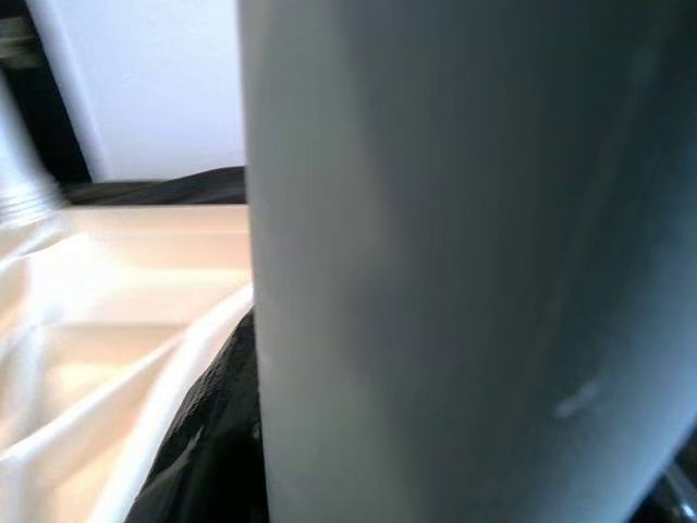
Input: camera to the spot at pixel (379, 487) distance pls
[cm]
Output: Approximately 6.1 centimetres.
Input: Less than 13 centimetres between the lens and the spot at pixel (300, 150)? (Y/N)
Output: Y
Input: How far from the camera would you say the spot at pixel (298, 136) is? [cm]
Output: I'd estimate 6.5 centimetres.
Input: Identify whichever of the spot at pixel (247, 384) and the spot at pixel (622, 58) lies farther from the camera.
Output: Farther: the spot at pixel (247, 384)
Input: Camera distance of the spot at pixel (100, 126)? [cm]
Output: Close to 52.4 centimetres.
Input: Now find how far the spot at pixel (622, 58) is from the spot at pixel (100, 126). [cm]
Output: Just about 59.9 centimetres.
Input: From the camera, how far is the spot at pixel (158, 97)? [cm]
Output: 51.9 centimetres.
